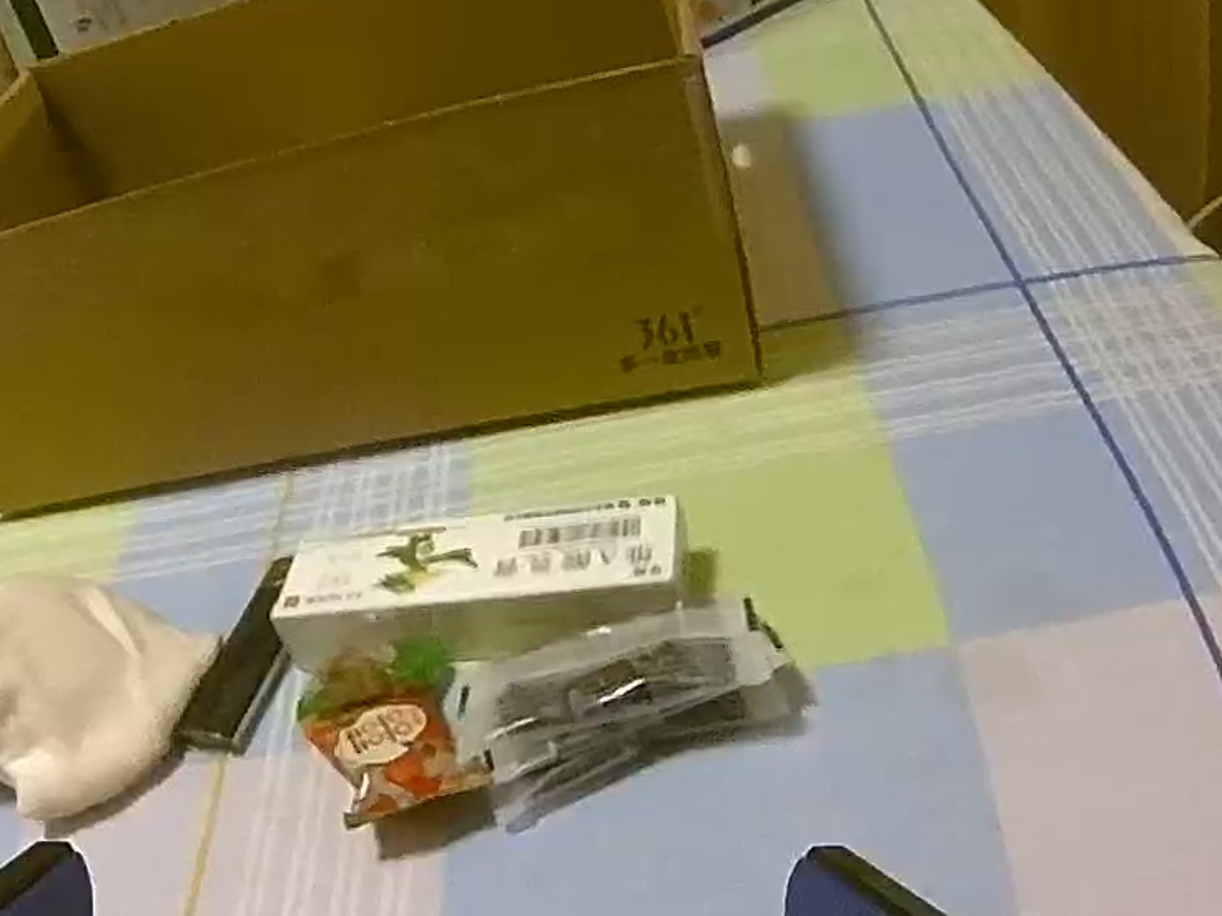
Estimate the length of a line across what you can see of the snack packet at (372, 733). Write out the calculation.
Actual size ≈ 3.9 cm
Edge pixels: (319, 751), (445, 710)
Size in the image = √((445 − 319)² + (751 − 710)²) = 133 px
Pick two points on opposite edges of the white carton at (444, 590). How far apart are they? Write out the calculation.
Actual size ≈ 12.8 cm
Edge pixels: (275, 610), (681, 564)
Size in the image = √((681 − 275)² + (610 − 564)²) = 409 px
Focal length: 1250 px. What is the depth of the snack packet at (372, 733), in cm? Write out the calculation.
Distance = focal length × actual size / size in the image = 1250 × 3.9 / 133 = 36.7 cm
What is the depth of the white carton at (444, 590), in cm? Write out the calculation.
Distance = focal length × actual size / size in the image = 1250 × 12.8 / 409 = 39.1 cm
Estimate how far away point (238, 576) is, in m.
0.460
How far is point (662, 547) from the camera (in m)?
0.364
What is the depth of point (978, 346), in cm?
42.9
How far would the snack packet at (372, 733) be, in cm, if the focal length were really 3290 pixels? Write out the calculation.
Distance = focal length × actual size / size in the image = 3290 × 3.9 / 133 = 96.5 cm
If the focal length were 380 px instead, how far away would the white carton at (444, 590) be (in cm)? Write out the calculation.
Distance = focal length × actual size / size in the image = 380 × 12.8 / 409 = 11.9 cm
